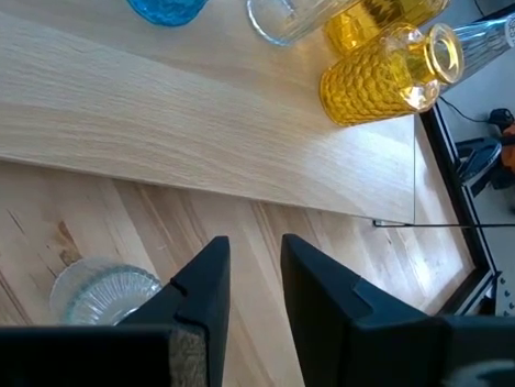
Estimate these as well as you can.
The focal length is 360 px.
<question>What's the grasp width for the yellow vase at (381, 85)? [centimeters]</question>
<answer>6.5 centimeters</answer>
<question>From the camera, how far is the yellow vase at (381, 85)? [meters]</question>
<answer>0.273 meters</answer>
